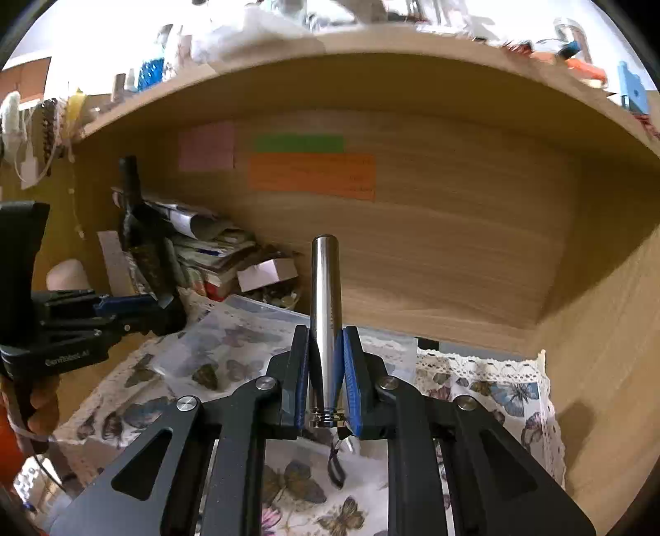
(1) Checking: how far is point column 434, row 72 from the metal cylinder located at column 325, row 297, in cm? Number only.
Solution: 15.3
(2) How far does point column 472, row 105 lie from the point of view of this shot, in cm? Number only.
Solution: 16.4
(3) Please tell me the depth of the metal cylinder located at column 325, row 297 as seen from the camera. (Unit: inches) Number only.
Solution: 4.9
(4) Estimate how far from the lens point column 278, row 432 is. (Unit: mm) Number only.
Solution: 64
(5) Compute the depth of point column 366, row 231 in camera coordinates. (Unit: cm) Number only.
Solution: 36.7
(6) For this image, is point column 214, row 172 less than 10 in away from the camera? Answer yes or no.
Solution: no
